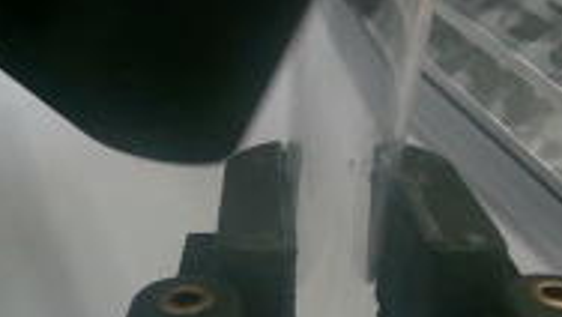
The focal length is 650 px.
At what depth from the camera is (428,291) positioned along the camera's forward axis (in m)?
0.076

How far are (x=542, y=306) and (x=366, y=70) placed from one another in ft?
0.106

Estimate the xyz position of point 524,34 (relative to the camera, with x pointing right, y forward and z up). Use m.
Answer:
(0.078, 0.211, 0.040)

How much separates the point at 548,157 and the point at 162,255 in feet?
0.437

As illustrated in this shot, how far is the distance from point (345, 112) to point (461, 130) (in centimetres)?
18.6

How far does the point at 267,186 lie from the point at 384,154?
0.058 feet

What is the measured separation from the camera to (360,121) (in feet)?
0.255

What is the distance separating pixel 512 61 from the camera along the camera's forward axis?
0.218 meters

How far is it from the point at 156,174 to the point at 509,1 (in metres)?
0.134

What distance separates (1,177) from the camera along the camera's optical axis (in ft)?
0.774

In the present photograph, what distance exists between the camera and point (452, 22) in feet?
0.773

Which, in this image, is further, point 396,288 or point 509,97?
point 509,97

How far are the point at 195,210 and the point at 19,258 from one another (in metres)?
0.059

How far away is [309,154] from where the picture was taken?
8.3 cm

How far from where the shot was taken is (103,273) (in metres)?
0.207

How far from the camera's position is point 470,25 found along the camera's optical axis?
228mm

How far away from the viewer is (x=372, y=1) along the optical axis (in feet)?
0.231

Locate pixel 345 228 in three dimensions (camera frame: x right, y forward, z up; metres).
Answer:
(0.009, 0.087, -0.010)

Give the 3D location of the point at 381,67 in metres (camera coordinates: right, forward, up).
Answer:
(0.011, 0.074, 0.010)
